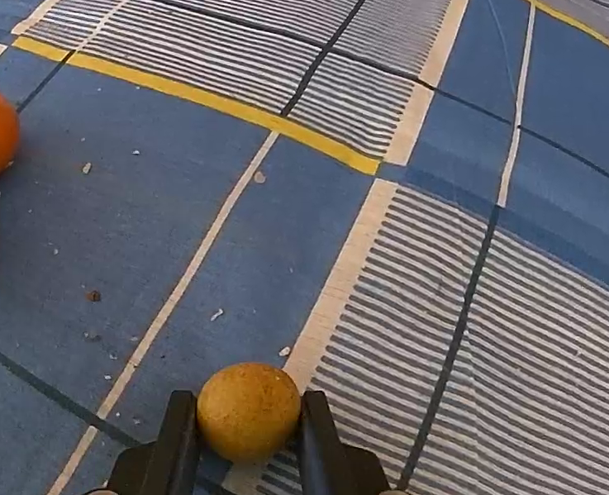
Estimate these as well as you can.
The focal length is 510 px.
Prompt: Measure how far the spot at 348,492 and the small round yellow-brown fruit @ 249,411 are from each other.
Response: 31 mm

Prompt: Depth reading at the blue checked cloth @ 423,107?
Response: 179 mm

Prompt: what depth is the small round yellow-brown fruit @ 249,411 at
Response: 104 mm

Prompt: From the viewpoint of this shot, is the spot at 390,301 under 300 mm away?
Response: Yes

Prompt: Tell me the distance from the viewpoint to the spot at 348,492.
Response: 81 mm

